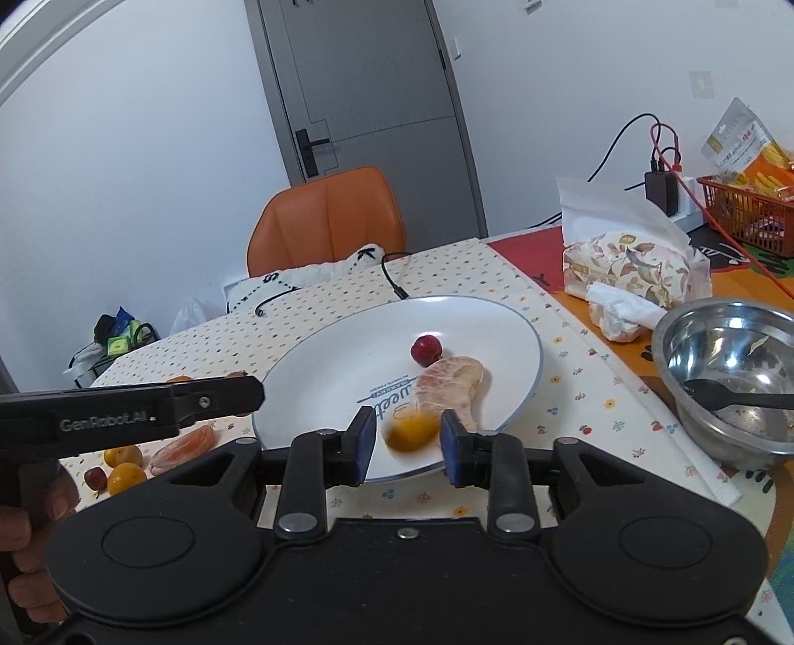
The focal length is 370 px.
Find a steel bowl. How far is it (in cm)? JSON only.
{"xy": [715, 352], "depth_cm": 18.6}
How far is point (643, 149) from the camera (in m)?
0.656
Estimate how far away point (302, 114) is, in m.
1.463
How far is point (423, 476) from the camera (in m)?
0.208
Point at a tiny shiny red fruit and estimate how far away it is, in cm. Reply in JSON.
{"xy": [426, 350], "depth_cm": 29.1}
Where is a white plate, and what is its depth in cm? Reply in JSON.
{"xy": [354, 363], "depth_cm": 32.0}
